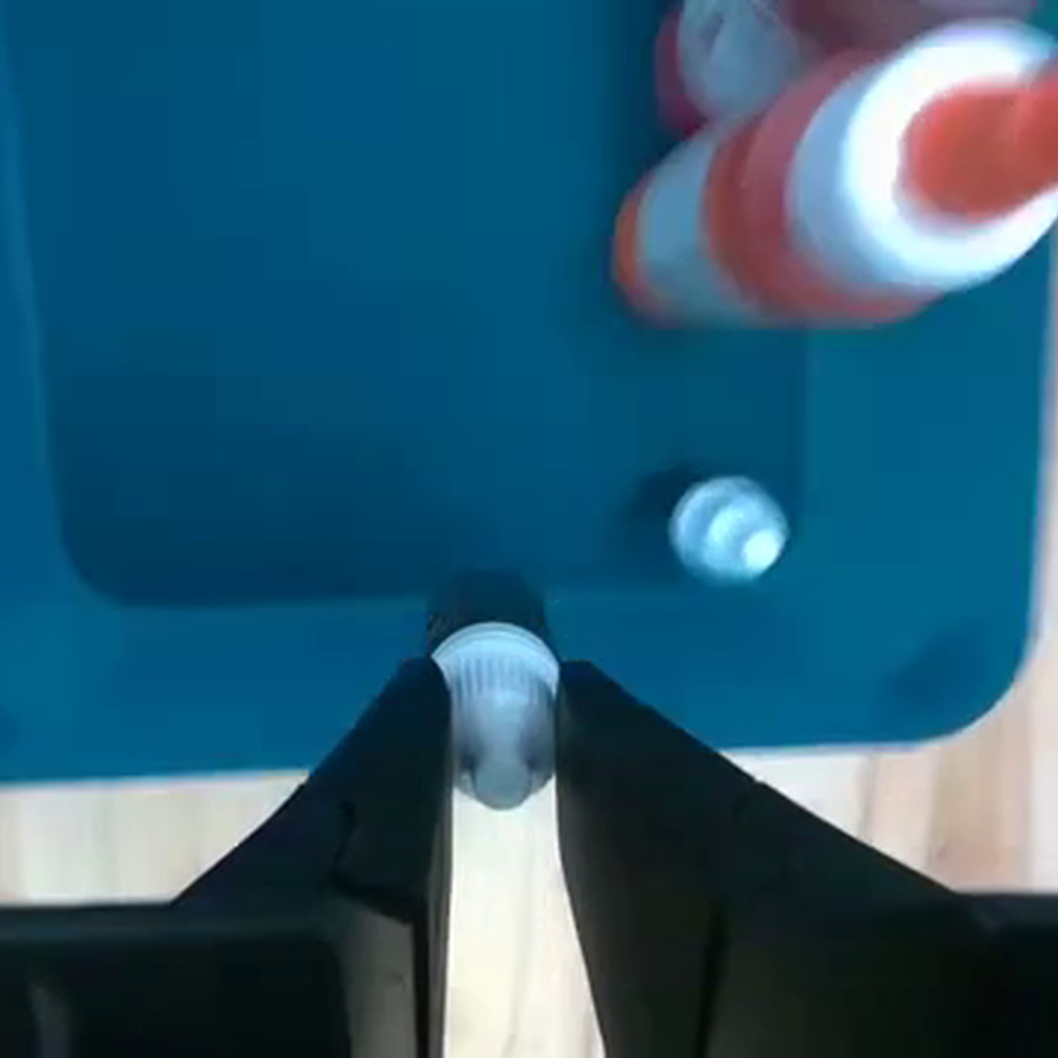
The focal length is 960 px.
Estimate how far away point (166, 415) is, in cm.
20.8
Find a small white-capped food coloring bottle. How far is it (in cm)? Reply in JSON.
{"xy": [489, 706], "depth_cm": 9.9}
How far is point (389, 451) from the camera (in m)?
0.21
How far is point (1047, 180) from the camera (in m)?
0.09
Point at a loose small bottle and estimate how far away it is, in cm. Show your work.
Position in the image: (730, 530)
Edge pixels: (686, 491), (765, 570)
Size in the image = √((765 − 686)² + (570 − 491)²) = 112 px
Real size ≈ 2.1 cm
Distance from the camera = focal length × real size ÷ size in the image = 960 × 2.1 ÷ 112 = 18.0 cm
